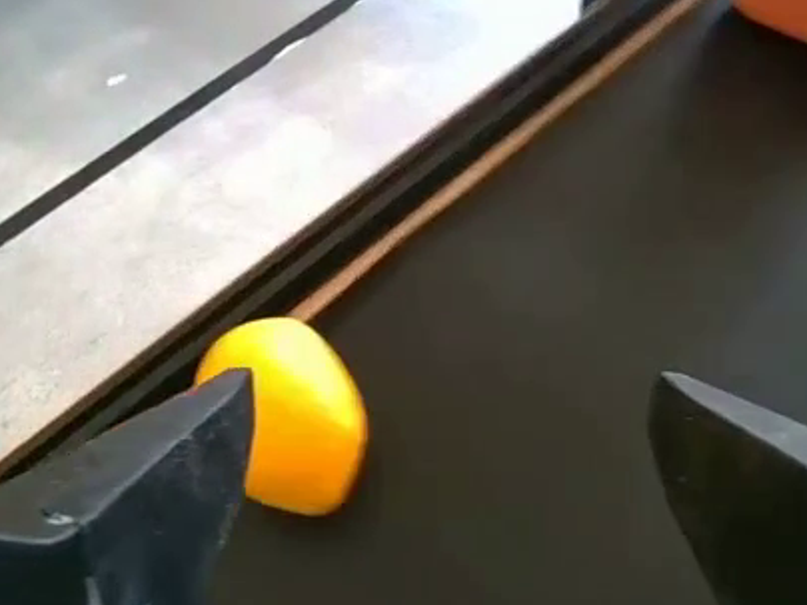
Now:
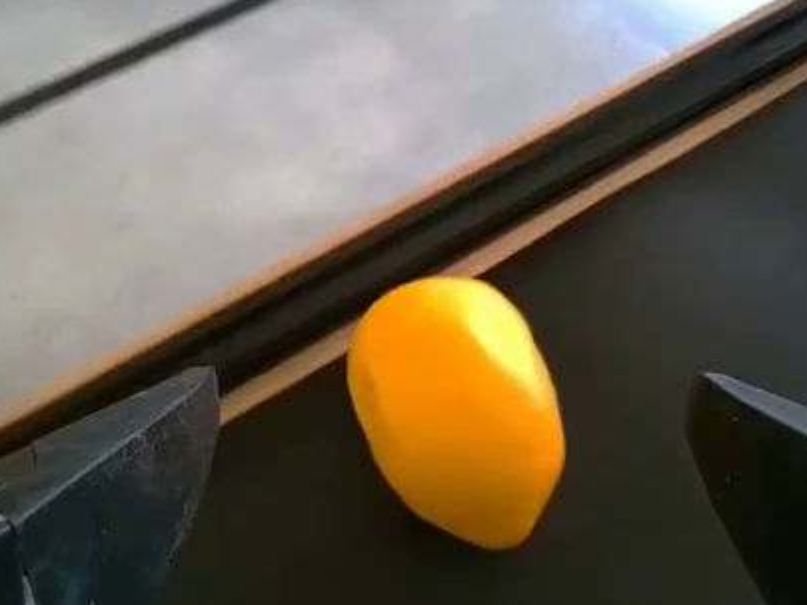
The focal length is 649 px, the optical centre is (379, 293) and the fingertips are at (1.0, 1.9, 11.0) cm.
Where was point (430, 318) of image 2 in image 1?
[244, 352]
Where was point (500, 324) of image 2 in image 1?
[300, 347]
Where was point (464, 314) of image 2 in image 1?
[269, 345]
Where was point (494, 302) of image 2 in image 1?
[295, 331]
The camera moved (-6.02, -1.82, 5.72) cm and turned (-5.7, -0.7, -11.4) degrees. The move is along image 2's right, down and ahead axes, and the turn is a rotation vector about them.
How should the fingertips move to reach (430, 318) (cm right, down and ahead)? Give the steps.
Same point in image 1: (244, 352)
Lens distortion: small
With the camera's turn undone = (244, 352) rotated by (5.7, 0.7, 11.4) degrees = (250, 261)
Disparity in x = 250 - 430 = -180 px
Pixels from centre = 250 - 379 = -129 px
Depth = (focal length * move right - pixels from centre * move ahead) / disparity = (649 * (-6.02) - (-129) * 5.72) / (-180) = (-3906.98 - (-737.88)) / (-180) = -3169.1 / (-180) = 17.6 cm
Right of the camera = (x - centre x) * depth / focal length = (430 - 379) * 17.6 / 649 = 1.4 cm
Down from the camera = (y - centre y) * depth / focal length = (318 - 293) * 17.6 / 649 = 0.7 cm
From the fingertips = (right, down, depth) - fingertips = (1.4, 0.7, 17.6) - (1.0, 1.9, 11.0) = (0.4, -1.2, 6.6) cm
Between the fingers? no
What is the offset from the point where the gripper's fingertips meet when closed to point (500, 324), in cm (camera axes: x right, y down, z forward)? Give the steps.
Same point in image 1: (300, 347)
Lens distortion: small
With the camera's turn undone = (300, 347) rotated by (5.7, 0.7, 11.4) degrees = (305, 267)
Disparity in x = 305 - 500 = -195 px
Pixels from centre = 305 - 379 = -74 px
Depth = (focal length * move right - pixels from centre * move ahead) / disparity = (649 * (-6.02) - (-74) * 5.72) / (-195) = (-3906.98 - (-423.28)) / (-195) = -3483.7 / (-195) = 17.9 cm
Right of the camera = (x - centre x) * depth / focal length = (500 - 379) * 17.9 / 649 = 3.3 cm
Down from the camera = (y - centre y) * depth / focal length = (324 - 293) * 17.9 / 649 = 0.9 cm
From the fingertips = (right, down, depth) - fingertips = (3.3, 0.9, 17.9) - (1.0, 1.9, 11.0) = (2.3, -1.0, 6.9) cm
Between the fingers? no
